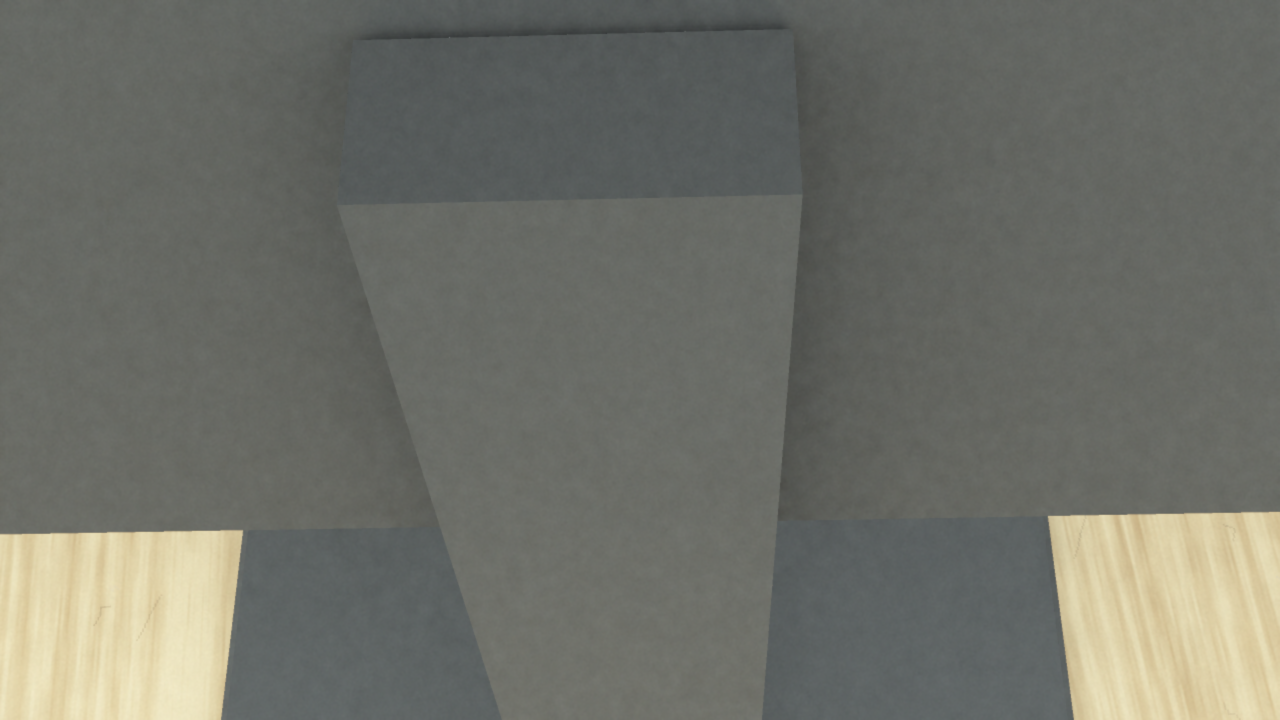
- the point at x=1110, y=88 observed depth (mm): 235
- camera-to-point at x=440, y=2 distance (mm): 219
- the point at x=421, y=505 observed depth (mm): 347
